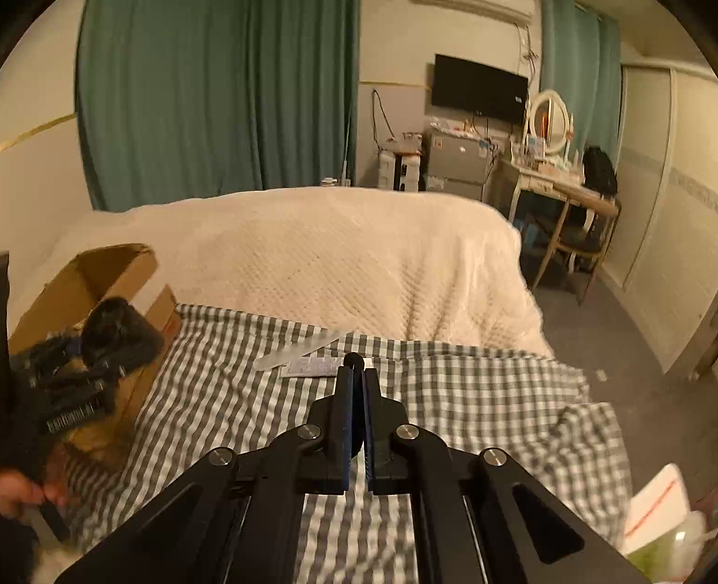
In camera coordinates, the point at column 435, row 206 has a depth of 22.5in.
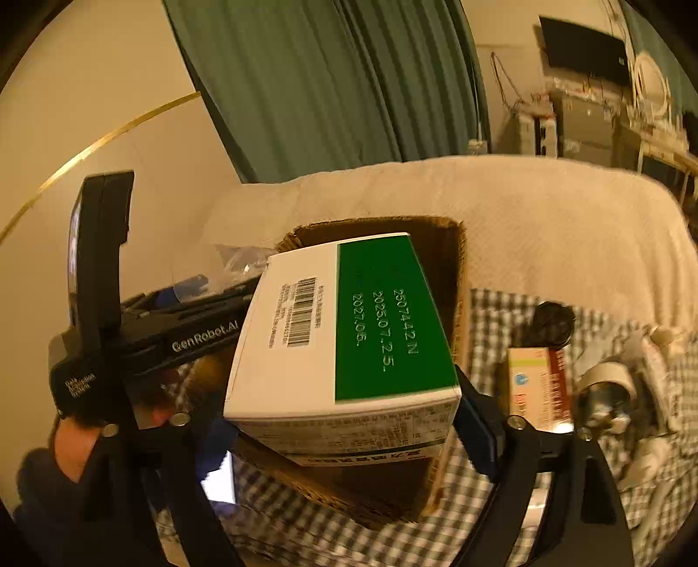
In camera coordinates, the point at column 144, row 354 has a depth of 3.5in.
